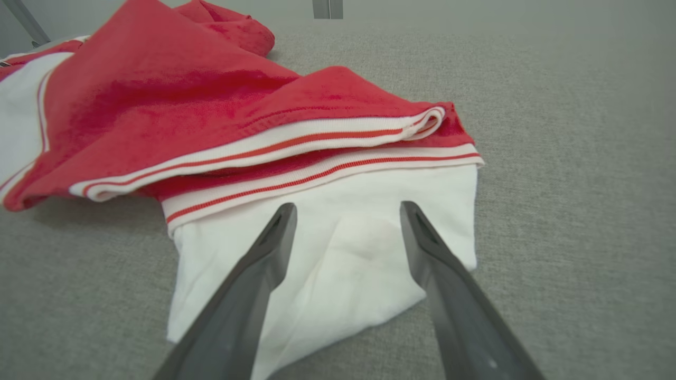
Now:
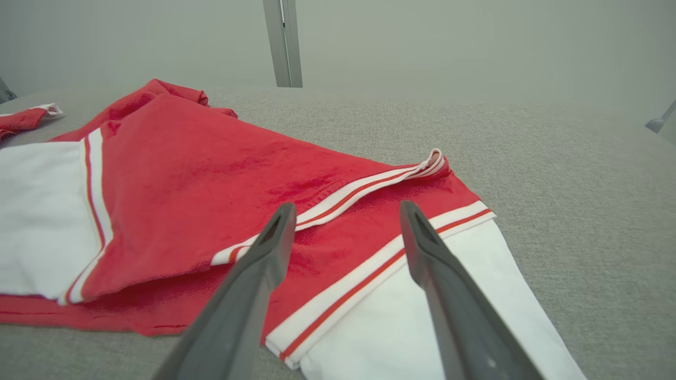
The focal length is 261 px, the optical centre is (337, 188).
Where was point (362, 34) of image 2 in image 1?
out of view
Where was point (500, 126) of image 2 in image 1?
[603, 59]
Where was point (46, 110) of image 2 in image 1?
[81, 41]
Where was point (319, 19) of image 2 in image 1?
out of view
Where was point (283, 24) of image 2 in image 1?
out of view
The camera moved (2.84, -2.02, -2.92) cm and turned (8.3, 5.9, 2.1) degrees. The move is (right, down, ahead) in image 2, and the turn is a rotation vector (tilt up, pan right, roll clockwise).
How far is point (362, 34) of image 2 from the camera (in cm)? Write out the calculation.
Same point in image 1: out of view, so can't triangulate
Depth ≈ 60.0 cm
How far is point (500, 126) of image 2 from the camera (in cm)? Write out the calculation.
Same point in image 1: (603, 59)
Lens distortion: too large to triangulate
Depth ≈ 29.2 cm
